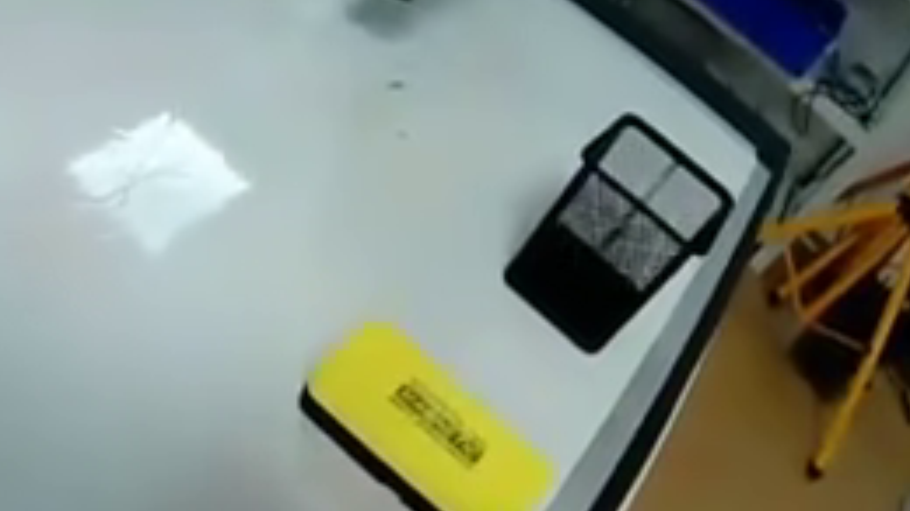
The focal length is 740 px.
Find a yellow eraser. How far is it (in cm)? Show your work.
Location: (397, 411)
Opposite edges: (386, 486), (466, 393)
Apparent size = sqrt((466 - 386)^2 + (486 - 393)^2) = 123 px
Actual size ≈ 5.4 cm
Distance from the camera = focal length * actual size / apparent size = 740 * 5.4 / 123 = 32.5 cm
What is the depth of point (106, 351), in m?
0.301
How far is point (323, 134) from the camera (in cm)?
43.3
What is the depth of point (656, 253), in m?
0.359
